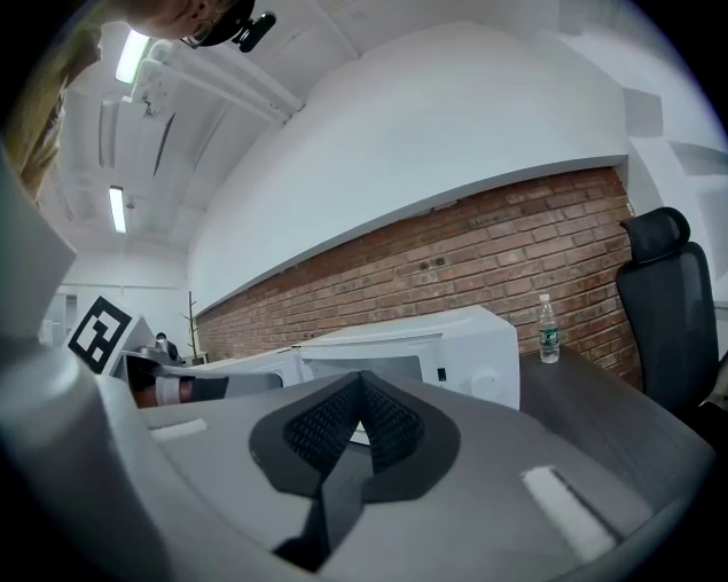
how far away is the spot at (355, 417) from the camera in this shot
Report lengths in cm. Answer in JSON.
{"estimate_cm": 9.9}

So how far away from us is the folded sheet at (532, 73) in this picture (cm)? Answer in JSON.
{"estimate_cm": null}

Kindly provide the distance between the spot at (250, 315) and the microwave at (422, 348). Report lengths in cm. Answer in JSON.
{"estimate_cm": 163.0}

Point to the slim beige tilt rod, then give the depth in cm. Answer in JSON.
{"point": null, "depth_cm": null}

